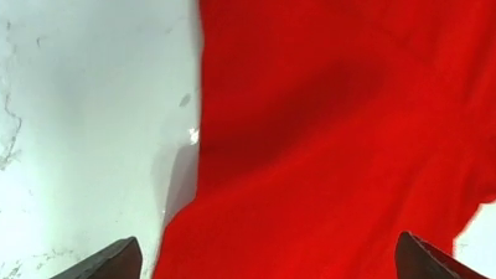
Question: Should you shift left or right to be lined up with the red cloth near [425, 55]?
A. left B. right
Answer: B.

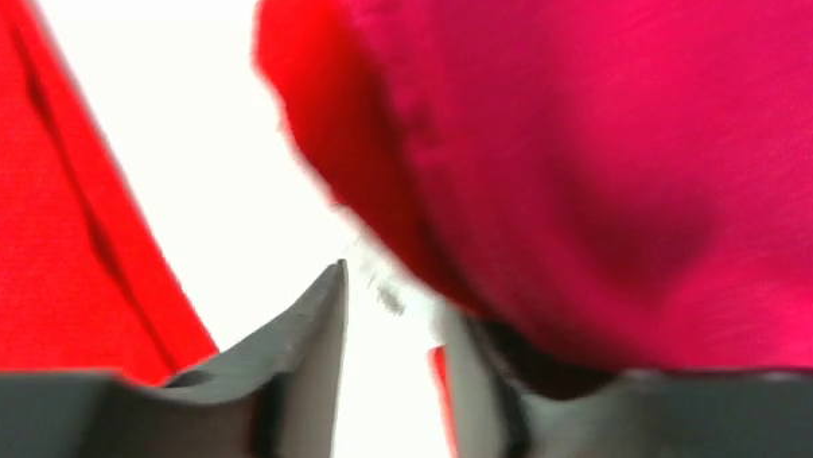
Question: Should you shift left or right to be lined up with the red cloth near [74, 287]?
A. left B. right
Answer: A.

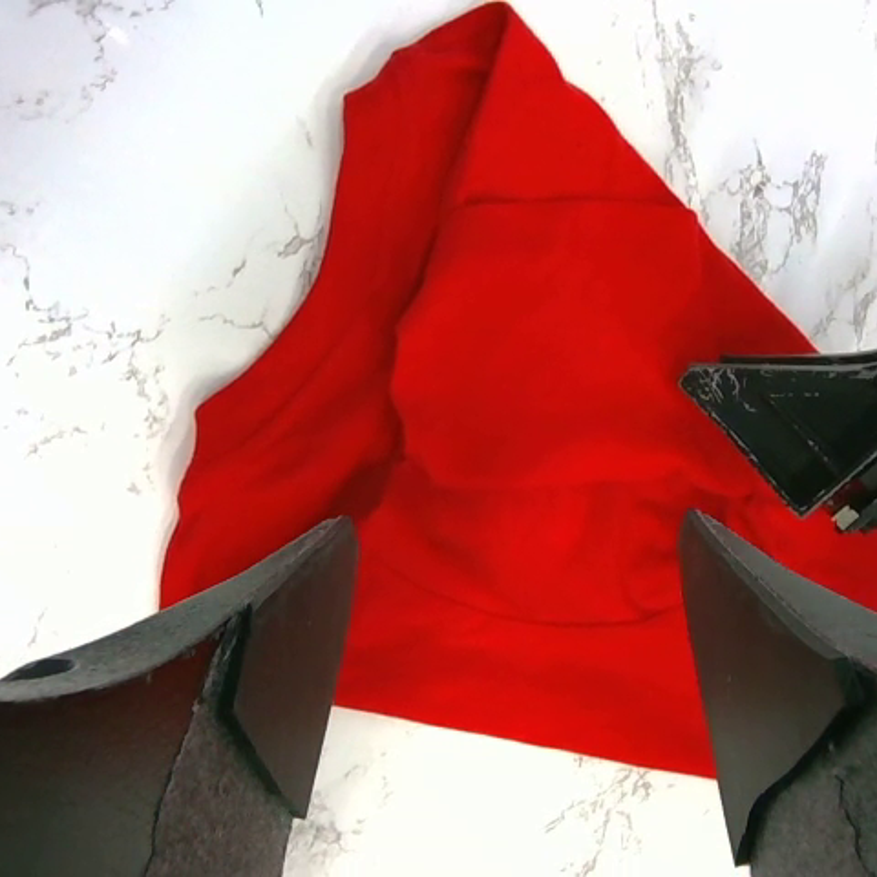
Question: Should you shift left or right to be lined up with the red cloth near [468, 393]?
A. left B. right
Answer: A.

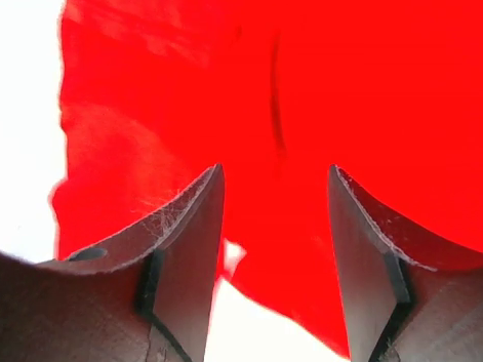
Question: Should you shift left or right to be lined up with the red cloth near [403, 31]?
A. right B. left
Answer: A.

